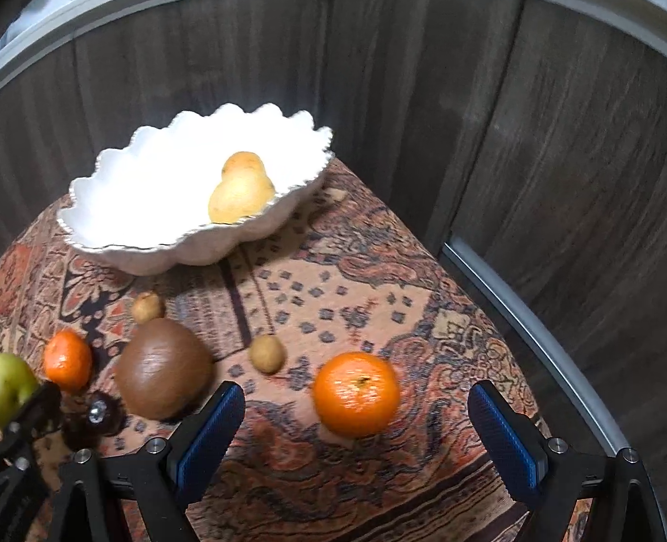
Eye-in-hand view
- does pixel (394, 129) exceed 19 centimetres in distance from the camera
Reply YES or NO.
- YES
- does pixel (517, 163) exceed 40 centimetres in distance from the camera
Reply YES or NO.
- NO
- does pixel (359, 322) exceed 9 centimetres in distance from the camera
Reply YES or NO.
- YES
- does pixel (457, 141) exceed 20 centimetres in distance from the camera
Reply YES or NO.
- YES
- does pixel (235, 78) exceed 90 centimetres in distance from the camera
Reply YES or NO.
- NO
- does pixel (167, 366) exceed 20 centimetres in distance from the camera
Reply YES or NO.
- NO
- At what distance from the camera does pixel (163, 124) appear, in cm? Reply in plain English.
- Somewhere near 41.3 centimetres.
